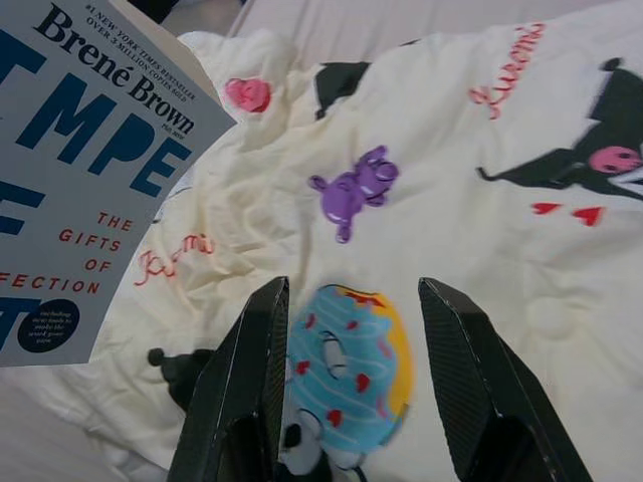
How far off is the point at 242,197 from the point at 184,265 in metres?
0.104

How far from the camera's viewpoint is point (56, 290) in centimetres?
22.8

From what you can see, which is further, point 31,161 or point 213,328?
point 213,328

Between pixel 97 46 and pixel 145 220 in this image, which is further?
pixel 145 220

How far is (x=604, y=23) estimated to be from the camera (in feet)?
1.581

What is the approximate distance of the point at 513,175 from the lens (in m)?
0.412

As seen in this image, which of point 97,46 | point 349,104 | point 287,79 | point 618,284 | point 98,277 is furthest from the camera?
point 287,79

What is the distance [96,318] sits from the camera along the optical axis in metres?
0.254

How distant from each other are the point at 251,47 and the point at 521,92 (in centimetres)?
38.6

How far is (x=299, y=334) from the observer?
0.369 metres

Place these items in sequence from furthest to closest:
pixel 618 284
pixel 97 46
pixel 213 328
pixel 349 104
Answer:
pixel 349 104 → pixel 213 328 → pixel 618 284 → pixel 97 46

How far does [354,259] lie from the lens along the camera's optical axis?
41.2 cm

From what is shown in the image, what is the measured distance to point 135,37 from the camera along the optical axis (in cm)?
18.7

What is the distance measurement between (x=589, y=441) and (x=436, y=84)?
1.306 feet

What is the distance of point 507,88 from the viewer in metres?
0.482

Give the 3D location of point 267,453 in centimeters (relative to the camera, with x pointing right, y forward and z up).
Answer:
(-0.9, 7.5, -3.8)

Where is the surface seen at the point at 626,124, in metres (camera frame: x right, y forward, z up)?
(0.305, 0.404, 0.115)

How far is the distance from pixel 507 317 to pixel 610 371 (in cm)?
7.1

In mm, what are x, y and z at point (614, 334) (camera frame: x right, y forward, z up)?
(214, 296, -67)

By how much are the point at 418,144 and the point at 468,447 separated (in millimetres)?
413

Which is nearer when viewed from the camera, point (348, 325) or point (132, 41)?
point (132, 41)

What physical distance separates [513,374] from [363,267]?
0.322 meters

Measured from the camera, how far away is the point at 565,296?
1.056 feet
